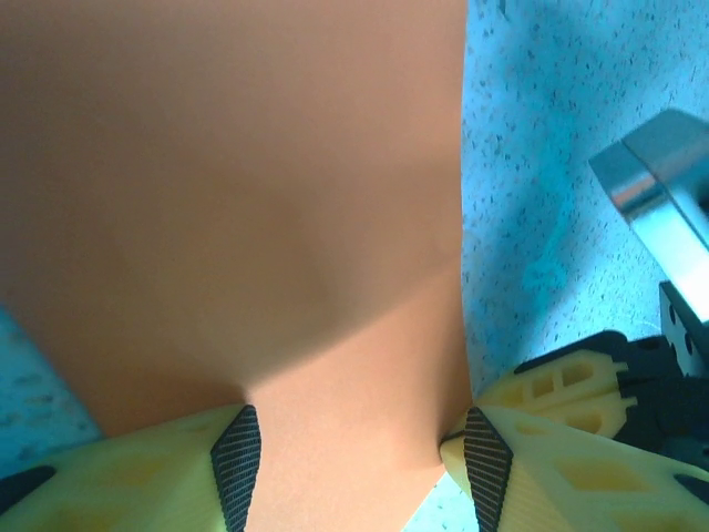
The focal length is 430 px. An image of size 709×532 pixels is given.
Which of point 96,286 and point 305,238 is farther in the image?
point 305,238

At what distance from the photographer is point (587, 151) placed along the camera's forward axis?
0.172 meters

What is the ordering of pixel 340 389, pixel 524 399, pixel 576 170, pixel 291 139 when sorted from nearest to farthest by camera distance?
pixel 291 139, pixel 340 389, pixel 524 399, pixel 576 170

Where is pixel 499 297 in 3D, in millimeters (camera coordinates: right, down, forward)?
(52, 12, 154)

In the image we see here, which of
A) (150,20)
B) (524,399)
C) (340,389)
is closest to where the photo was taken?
(150,20)

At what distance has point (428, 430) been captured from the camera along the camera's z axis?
0.145m

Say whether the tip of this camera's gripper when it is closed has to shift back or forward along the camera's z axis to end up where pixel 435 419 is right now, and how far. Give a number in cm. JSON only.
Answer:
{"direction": "forward", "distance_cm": 5.4}

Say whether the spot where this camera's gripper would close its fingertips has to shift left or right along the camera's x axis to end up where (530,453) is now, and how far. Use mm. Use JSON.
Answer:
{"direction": "right", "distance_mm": 26}

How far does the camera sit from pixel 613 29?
0.160 metres

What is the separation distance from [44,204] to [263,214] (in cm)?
3.5

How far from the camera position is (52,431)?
6.9 centimetres

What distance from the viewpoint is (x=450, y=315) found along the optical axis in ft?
0.446

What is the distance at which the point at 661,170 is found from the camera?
0.295ft

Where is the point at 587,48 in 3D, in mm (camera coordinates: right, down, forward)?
(83, -77, 151)

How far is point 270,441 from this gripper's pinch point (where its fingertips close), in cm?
2.3

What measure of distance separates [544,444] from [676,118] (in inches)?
3.41

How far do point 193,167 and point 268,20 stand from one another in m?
0.029

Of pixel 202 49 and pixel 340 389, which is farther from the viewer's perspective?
pixel 340 389

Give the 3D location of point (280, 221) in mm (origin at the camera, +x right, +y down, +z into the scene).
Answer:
(-15, -9, 87)

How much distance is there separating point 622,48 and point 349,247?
0.151 metres

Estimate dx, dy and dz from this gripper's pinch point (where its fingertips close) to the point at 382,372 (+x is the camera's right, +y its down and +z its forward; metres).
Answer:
(0.007, -0.004, 0.028)

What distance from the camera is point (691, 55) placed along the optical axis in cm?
22.5

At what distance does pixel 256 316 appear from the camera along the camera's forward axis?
0.292ft

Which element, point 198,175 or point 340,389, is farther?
point 340,389

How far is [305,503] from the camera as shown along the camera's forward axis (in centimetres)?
11.4

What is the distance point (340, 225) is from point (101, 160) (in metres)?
0.049

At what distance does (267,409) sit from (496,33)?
11.4 cm
